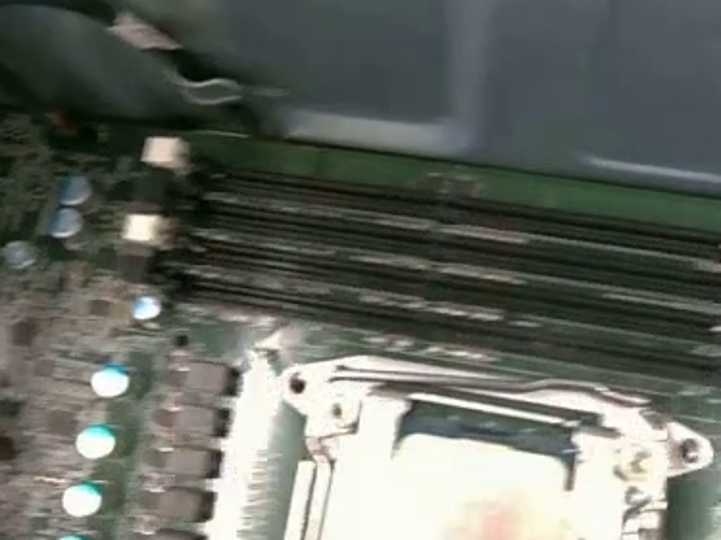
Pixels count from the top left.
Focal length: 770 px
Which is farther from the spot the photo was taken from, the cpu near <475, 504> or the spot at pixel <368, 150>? spot at pixel <368, 150>
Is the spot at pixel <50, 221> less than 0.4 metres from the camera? Yes.
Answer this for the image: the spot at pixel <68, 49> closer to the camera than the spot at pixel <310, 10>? No.
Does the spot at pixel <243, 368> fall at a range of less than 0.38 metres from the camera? Yes.
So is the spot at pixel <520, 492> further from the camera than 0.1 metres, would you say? Yes.
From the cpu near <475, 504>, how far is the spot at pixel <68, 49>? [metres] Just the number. 0.142
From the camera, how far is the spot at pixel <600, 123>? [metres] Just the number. 0.170
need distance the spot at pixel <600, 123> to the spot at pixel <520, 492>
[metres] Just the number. 0.085
